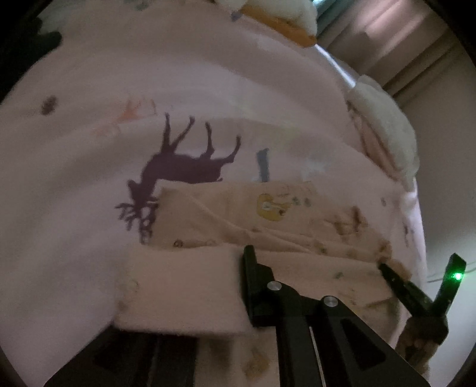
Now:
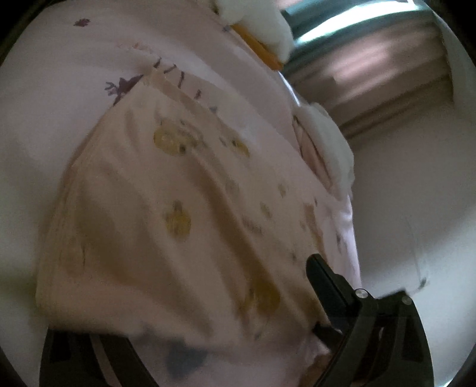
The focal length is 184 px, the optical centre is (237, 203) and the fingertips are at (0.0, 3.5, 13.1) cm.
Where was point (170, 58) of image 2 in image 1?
[184, 100]
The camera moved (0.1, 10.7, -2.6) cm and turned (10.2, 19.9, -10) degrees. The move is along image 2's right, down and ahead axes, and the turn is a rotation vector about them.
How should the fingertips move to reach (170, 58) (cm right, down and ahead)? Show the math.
Same point in image 1: (184, 100)
Lens distortion: too large to triangulate
Estimated depth ≈ 17.3 cm
Right of the camera ≈ -8.8 cm
Down from the camera ≈ -19.0 cm
From the fingertips = (right, down, depth) - fingertips = (-8.8, -19.0, 17.3) - (0.0, 3.5, 13.1) = (-8.8, -22.5, 4.2) cm
Between the fingers? no
